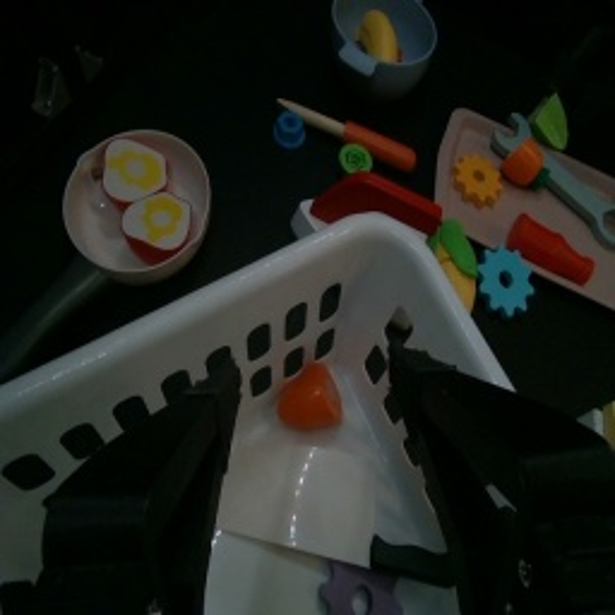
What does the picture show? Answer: A gripper is over a white plastic basket holding a few items, with a toy pan, a bowl, a tray and other colourful toys on a dark surface around it.
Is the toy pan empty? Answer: No, the pan has two red toy pieces with white and yellow tops in it.
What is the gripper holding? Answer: Nothing that can be seen.
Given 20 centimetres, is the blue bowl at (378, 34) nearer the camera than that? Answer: No
